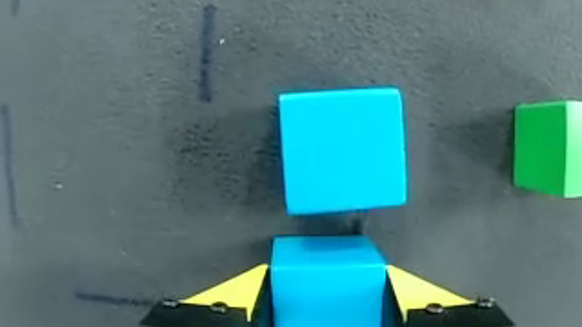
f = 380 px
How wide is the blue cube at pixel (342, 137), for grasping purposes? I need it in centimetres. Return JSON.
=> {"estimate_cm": 3.0}
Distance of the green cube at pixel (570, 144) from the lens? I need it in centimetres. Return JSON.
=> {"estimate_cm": 9.9}
